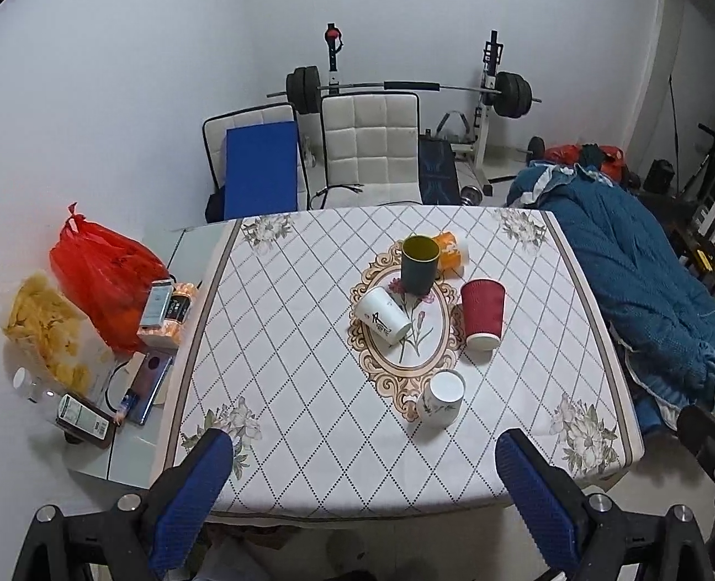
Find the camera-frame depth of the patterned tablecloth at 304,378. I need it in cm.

Estimated at 56.4 cm.

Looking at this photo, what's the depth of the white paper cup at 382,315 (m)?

About 0.570 m from the camera.

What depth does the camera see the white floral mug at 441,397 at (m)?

The white floral mug at 441,397 sits about 0.439 m away.

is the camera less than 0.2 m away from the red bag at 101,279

no

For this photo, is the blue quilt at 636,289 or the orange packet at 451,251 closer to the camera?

It's the orange packet.

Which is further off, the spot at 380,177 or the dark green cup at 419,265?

Probably the spot at 380,177.

